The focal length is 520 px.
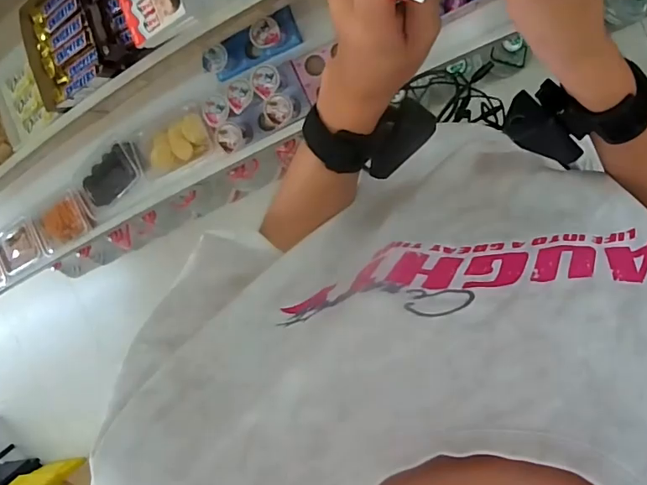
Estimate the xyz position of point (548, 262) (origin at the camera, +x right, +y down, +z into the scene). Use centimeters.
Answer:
(13.4, 1.5, 28.9)

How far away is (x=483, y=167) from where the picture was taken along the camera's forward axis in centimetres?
43.4

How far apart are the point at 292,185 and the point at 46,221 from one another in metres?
1.192

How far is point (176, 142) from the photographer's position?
1.142m

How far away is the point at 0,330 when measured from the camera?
2.266m

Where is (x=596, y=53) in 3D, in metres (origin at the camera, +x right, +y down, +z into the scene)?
(0.136, -0.093, 0.220)

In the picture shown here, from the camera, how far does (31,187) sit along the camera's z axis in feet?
4.617

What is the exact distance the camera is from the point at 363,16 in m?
0.239

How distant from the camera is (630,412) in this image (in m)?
0.192

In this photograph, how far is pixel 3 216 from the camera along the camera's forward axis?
5.035 ft

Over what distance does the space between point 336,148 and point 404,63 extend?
9.1cm

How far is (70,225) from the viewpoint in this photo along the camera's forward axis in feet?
4.230

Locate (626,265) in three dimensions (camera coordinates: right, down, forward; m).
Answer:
(0.180, 0.019, 0.272)

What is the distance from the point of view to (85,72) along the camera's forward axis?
74.9 cm
